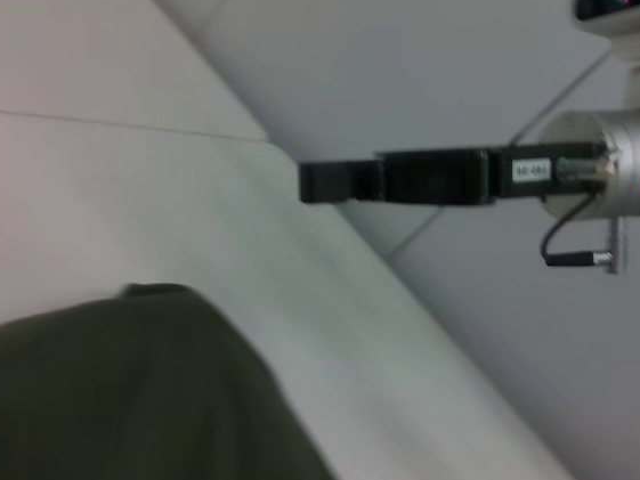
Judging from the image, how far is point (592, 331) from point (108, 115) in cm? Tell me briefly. Roughly 53.8 cm in a straight line.
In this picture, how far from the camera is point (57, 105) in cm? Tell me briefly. About 51.8 cm.
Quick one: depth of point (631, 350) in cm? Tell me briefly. Roughly 74.2 cm.
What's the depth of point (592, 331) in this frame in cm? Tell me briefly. Around 75.4 cm.
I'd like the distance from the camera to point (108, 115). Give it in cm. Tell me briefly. Roughly 56.3 cm from the viewpoint.
